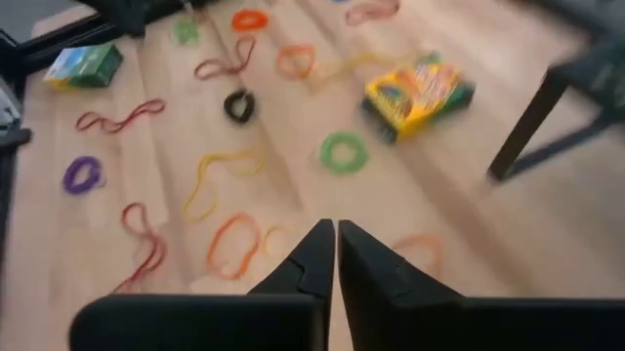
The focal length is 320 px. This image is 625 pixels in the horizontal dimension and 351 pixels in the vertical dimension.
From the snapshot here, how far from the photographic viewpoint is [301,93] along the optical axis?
1.346 feet

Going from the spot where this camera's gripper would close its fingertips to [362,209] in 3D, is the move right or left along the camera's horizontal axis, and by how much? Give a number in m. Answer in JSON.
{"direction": "right", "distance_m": 0.042}

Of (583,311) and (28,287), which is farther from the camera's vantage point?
(28,287)

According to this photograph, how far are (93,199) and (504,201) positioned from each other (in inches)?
17.86

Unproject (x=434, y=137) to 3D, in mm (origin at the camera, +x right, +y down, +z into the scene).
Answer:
(135, -43, 341)

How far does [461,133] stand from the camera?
338 millimetres

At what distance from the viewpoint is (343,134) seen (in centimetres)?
36.3

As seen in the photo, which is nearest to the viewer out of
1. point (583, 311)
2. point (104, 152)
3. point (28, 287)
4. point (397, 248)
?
point (583, 311)

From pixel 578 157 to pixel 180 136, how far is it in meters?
0.44

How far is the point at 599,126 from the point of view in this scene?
0.31m

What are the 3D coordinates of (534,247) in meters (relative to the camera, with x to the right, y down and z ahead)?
(0.193, 0.060, 0.268)

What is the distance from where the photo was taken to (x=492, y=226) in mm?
283

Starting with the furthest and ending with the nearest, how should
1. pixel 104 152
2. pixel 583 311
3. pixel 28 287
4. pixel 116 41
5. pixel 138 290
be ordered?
pixel 116 41
pixel 104 152
pixel 28 287
pixel 138 290
pixel 583 311

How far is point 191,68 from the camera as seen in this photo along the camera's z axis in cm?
47.6

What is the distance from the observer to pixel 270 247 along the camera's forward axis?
0.31 meters

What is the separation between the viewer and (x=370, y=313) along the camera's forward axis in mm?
68

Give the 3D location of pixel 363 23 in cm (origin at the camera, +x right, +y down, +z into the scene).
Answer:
(7.9, -22.5, 46.0)

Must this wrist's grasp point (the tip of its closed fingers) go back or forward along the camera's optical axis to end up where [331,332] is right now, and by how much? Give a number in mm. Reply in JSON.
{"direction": "forward", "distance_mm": 153}

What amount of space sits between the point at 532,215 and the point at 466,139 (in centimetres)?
9.7

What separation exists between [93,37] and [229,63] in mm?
285

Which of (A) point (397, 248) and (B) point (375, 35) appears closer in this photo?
(A) point (397, 248)

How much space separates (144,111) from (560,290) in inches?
20.08

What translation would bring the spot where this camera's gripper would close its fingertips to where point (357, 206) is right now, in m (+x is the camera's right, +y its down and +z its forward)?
(0.038, 0.010, 0.207)

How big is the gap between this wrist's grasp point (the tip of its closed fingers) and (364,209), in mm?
209

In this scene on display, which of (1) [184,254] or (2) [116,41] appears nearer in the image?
(1) [184,254]

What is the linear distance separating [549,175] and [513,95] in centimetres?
10.5

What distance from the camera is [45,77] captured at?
487 millimetres
